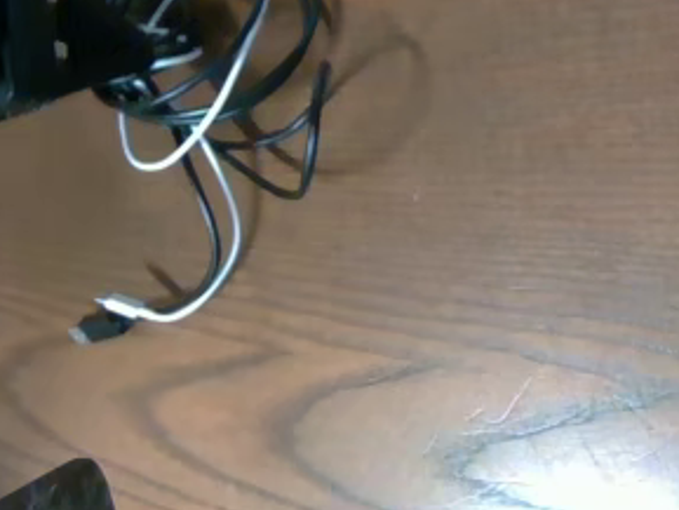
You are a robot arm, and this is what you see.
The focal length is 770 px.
How far off is the surface at (301, 421) from the surface at (261, 377)? (Unit: inches) 1.3 in
The surface at (301, 334) vs the surface at (534, 106): is the first one farther from the camera? Yes or no? yes
Find the distance between the surface at (266, 391) and the surface at (534, 106). (Unit: inches) 7.7 in
Estimate the distance between the camera and the surface at (301, 421). (Unit: inches) 15.4 in
Estimate the camera's range to the surface at (266, 391). (Unit: inches) 15.9 in
distance from camera to the surface at (370, 318)? (Unit: inches) 14.7 in
distance camera the surface at (261, 377)
(Unit: inches) 16.0 in
